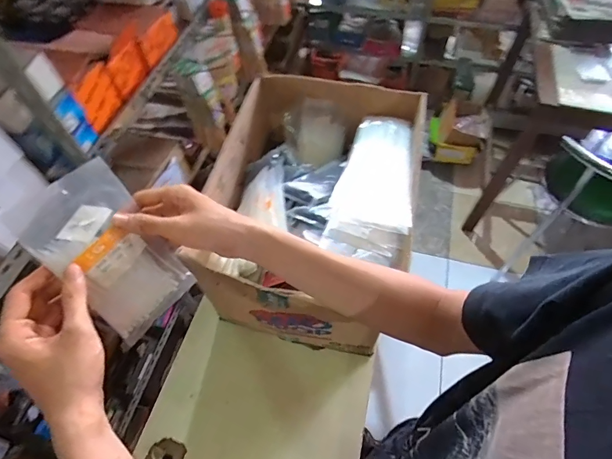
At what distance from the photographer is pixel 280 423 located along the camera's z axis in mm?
667

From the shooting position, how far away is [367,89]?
2.419 feet

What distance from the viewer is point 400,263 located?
0.532 metres

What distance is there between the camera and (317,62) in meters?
2.327

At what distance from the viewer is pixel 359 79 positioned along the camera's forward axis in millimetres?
2195

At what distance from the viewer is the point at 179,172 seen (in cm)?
87.2

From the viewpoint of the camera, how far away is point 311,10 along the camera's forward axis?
5.747 feet

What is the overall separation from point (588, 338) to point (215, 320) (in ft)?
2.172

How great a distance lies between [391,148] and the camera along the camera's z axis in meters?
0.729

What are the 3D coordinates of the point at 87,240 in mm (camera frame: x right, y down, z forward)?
(-201, 10, 336)

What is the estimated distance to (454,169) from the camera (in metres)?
2.002

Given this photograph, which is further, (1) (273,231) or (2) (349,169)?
(2) (349,169)

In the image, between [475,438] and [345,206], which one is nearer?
[475,438]

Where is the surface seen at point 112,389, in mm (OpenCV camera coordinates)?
(-486, 403, 927)

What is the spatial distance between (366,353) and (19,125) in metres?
0.699

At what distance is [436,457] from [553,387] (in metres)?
0.147

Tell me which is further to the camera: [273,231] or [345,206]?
[345,206]

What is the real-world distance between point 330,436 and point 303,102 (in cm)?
66.7

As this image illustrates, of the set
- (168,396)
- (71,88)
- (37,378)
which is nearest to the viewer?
(37,378)

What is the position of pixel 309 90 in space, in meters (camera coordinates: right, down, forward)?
(0.007, -0.297, 0.767)

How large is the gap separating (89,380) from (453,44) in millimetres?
2296

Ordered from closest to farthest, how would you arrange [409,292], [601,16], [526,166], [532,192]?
1. [409,292]
2. [601,16]
3. [526,166]
4. [532,192]

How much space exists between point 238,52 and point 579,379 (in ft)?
3.393
